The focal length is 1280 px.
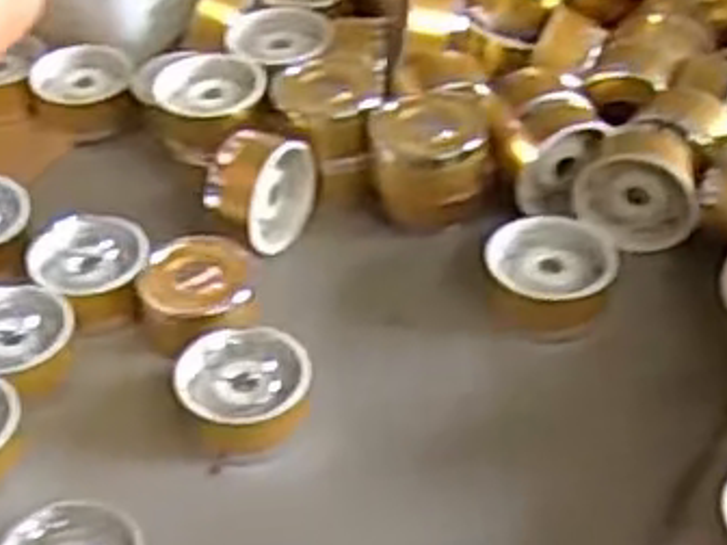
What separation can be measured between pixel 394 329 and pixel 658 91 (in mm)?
228

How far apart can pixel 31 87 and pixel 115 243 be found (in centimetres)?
20.3

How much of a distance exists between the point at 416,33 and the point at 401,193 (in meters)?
0.119

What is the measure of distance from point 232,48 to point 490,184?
0.650 ft

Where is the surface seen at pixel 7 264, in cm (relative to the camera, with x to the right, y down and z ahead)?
(-21.7, -0.5, 76.3)

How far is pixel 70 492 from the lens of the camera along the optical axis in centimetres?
64.5

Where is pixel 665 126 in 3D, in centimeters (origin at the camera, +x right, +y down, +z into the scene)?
(17.6, -8.6, 77.5)

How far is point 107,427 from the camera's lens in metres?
0.679

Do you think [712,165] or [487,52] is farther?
[487,52]

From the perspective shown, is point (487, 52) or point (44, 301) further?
point (487, 52)

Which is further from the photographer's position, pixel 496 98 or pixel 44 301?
pixel 496 98

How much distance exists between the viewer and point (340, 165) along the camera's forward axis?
808mm

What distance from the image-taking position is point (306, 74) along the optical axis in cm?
80.2

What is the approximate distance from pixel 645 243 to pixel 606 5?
20.8 centimetres

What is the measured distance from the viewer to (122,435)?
67.5 centimetres

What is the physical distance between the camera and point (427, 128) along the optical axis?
769 millimetres

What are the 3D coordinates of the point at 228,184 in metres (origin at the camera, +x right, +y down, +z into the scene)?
(-0.082, -0.052, 0.763)

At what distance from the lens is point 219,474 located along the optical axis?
0.660 m

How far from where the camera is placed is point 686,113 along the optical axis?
0.784 meters

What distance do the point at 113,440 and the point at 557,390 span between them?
0.243 metres

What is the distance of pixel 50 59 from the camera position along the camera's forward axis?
0.905 metres
